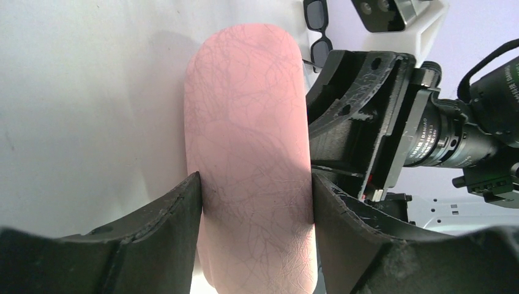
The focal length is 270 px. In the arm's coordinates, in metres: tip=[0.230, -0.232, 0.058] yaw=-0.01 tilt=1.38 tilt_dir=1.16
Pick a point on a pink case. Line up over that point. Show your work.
Pink case: pixel (247, 150)
Going straight down, the gripper lands at: (257, 179)
Gap right in the picture ≈ -0.024 m
Gap up in the picture ≈ 0.011 m
Picture right, in the arm's axes = (cos(yaw), sin(yaw)) = (cos(-0.01), sin(-0.01)) = (1.000, -0.010)
Picture up, in the arm's axes = (-sin(yaw), cos(yaw)) = (0.010, 1.000)
Move = gap right × picture right + gap up × picture up = -0.024 × (1.000, -0.010) + 0.011 × (0.010, 1.000) = (-0.024, 0.011) m
Target = tip + move = (0.230, -0.232) + (-0.024, 0.011) = (0.206, -0.221) m
Distance to move = √((-0.024)² + 0.011²) = 0.026 m
Lined up before the move (within 0.02 m)? 0.026 ≥ 0.02, so no
